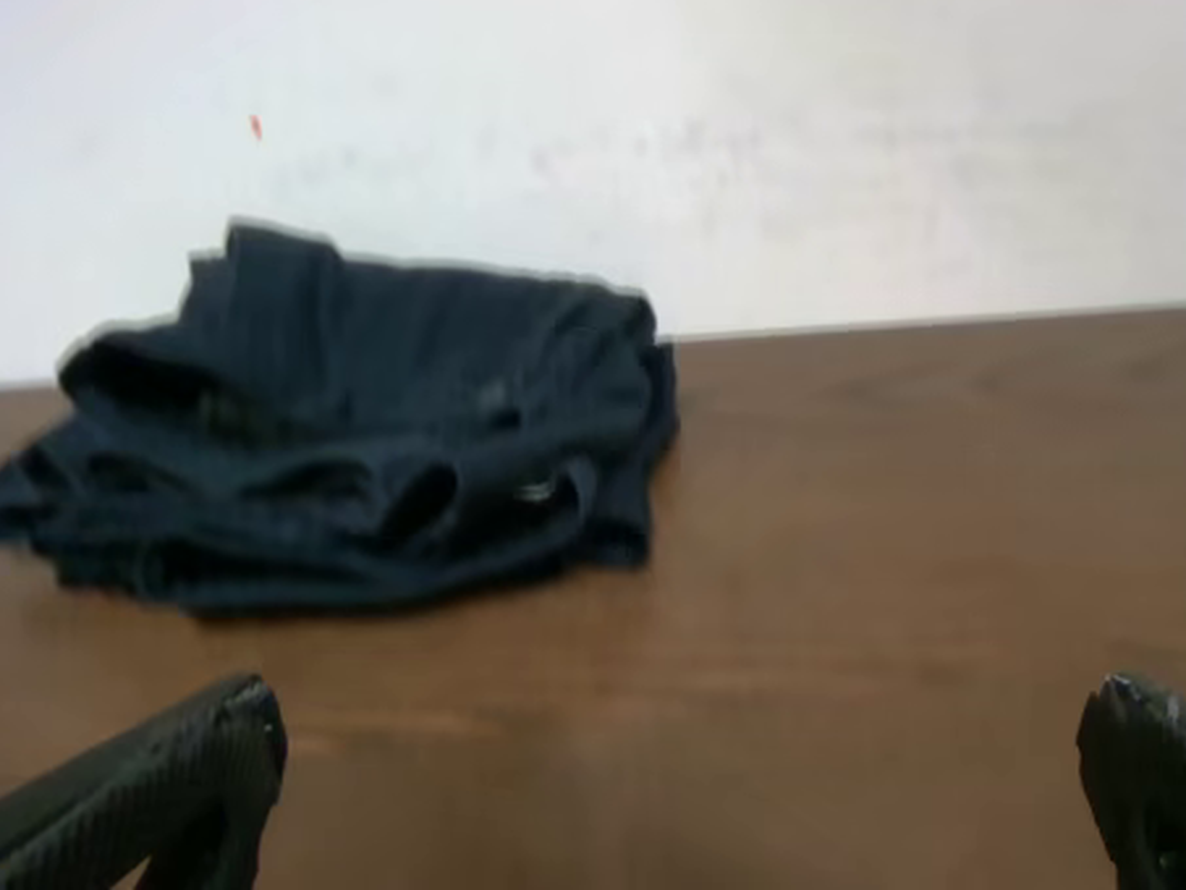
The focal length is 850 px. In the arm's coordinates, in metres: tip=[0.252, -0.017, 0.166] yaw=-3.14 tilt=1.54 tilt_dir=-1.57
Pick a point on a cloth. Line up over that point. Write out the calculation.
Cloth: pixel (375, 441)
Spot straight below the gripper: below the image
Error right in the image ≈ -0.135 m
Error up in the image ≈ 0.249 m
Image right, in the arm's axes = (cos(yaw), sin(yaw)) = (cos(-3.14), sin(-3.14)) = (-1.000, -0.002)
Image up, in the arm's axes = (-sin(yaw), cos(yaw)) = (0.002, -1.000)
Move = error right * image right + error up * image up = -0.135 * (-1.000, -0.002) + 0.249 * (0.002, -1.000) = (0.135, -0.249) m
New position = tip + move = (0.252, -0.017) + (0.135, -0.249) = (0.387, -0.266) m
Distance to move = sqrt(0.135^2 + (-0.249)^2) = 0.283 m
Lined up already (within 0.02 m)? 0.283 >= 0.02, so no
